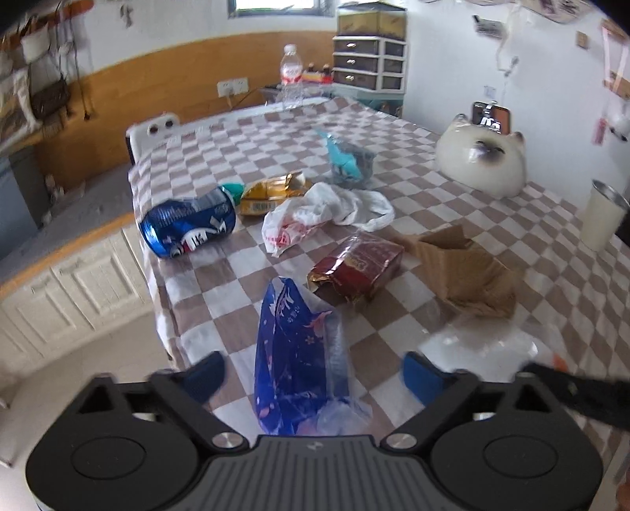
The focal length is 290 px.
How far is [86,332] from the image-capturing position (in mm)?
1024

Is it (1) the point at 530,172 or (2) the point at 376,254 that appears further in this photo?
(1) the point at 530,172

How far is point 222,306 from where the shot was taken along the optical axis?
25.5 cm

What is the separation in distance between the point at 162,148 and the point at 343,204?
0.536 m

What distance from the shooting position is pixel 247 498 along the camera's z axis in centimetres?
4.3

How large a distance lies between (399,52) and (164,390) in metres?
1.543

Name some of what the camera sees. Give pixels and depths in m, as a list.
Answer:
- blue wrapper (293,353): 0.160 m
- checkered bench (491,219): 0.358 m
- crushed blue can (189,226): 0.280 m
- cat ornament (482,158): 0.385 m
- checked tablecloth (244,149): 0.541 m

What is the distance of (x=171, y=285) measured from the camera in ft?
0.903

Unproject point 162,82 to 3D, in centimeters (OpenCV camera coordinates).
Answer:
(-74.1, -100.3, 103.1)

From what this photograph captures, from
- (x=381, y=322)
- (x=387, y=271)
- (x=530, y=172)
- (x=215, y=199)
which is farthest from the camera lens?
(x=530, y=172)

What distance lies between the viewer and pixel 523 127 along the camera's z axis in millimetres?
797

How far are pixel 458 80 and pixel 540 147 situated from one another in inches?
18.03

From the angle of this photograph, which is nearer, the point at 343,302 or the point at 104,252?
the point at 343,302

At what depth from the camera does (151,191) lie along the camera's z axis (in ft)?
1.438

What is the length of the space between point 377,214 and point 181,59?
56.16 inches

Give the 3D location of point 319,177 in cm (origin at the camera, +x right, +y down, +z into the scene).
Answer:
(0.8, -17.2, 43.4)

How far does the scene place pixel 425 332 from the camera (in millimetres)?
232

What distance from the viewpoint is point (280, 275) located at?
0.283 m
